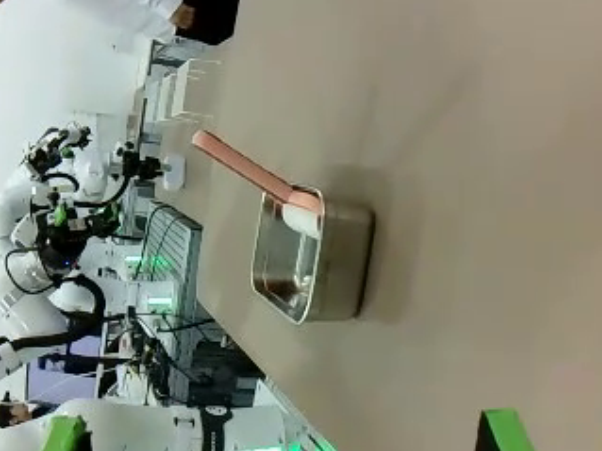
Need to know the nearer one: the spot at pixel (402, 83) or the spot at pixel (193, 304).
spot at pixel (402, 83)
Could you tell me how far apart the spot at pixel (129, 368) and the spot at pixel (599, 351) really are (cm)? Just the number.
264.0
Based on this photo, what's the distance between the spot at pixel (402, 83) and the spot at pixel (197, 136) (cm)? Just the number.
19.9
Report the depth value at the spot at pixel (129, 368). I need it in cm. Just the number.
278.8
